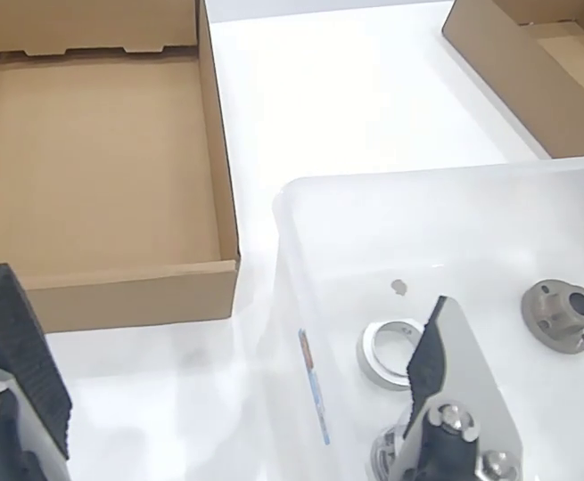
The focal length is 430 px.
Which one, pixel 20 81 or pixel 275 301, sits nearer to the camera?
pixel 275 301

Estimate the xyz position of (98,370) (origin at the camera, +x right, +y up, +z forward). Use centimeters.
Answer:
(-11.8, -8.1, 24.3)

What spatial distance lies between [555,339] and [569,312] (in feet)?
0.069

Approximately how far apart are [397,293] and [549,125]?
0.757 ft

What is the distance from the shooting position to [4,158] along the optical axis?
0.319 meters

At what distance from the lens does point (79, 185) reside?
0.318 m

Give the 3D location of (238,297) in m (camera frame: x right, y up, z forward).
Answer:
(-0.036, -0.039, 0.293)

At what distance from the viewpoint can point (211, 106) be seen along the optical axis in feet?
1.086

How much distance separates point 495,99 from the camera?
47.1cm

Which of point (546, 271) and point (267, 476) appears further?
point (546, 271)

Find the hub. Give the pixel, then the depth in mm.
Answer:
(555, 313), 319 mm

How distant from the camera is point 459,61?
498 millimetres

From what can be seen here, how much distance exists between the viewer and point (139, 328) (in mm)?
264

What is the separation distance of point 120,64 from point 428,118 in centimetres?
29.6

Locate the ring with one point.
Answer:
[385,350]

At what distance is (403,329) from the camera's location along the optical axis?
0.297m

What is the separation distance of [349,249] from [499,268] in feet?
0.410

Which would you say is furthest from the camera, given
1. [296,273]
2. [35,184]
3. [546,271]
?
[546,271]

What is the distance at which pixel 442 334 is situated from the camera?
111mm
